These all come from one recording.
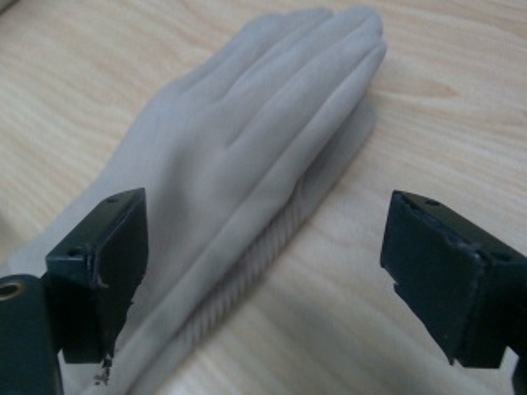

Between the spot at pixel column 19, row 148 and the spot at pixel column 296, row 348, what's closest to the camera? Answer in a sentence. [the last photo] Of the two, the spot at pixel column 19, row 148 and the spot at pixel column 296, row 348, the one nearest the camera is the spot at pixel column 296, row 348.
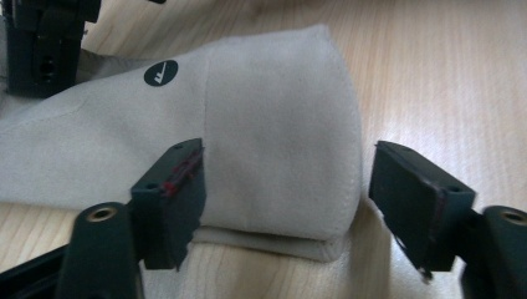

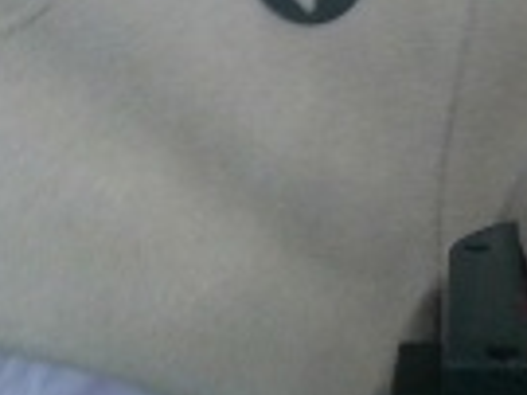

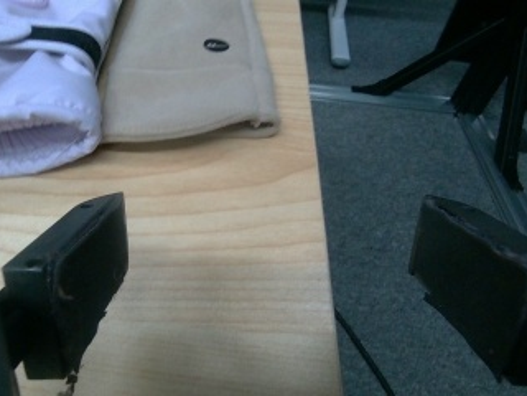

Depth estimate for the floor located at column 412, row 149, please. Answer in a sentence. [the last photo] In camera coordinates, the floor located at column 412, row 149 has a depth of 1.134 m.
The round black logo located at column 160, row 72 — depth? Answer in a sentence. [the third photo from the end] Relative to the camera, the round black logo located at column 160, row 72 sits at a depth of 0.111 m.
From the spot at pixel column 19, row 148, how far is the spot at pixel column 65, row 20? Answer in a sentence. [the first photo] From the spot at pixel column 19, row 148 to the spot at pixel column 65, row 20 it is 0.116 m.
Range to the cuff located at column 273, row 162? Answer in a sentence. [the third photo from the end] Seen from the camera, the cuff located at column 273, row 162 lies at a depth of 0.103 m.
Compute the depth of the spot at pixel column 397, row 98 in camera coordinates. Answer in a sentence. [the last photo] The image puts the spot at pixel column 397, row 98 at a depth of 1.301 m.
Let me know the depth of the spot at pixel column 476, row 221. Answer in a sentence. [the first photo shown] The camera is separated from the spot at pixel column 476, row 221 by 0.150 m.
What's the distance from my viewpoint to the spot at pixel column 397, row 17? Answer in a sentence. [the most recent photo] Along the camera's viewing axis, the spot at pixel column 397, row 17 is 1.741 m out.
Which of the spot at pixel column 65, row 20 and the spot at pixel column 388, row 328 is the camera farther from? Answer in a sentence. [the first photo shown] Looking at the spot at pixel column 65, row 20 and the spot at pixel column 388, row 328, the one further back is the spot at pixel column 65, row 20.
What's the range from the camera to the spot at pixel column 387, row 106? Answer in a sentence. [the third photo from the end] The z-distance from the camera to the spot at pixel column 387, row 106 is 0.127 m.
